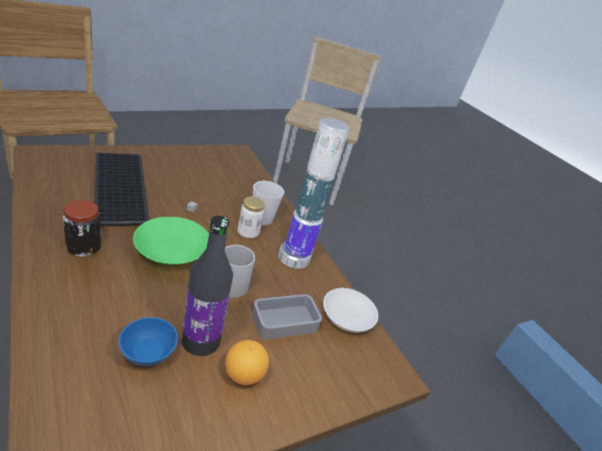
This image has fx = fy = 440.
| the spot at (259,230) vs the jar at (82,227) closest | jar at (82,227) |
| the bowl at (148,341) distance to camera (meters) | 0.841 |
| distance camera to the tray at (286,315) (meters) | 0.982 |
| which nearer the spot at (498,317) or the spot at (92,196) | spot at (92,196) |
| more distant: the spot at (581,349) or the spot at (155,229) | spot at (581,349) |
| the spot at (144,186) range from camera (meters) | 1.238 |
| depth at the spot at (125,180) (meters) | 1.234 |
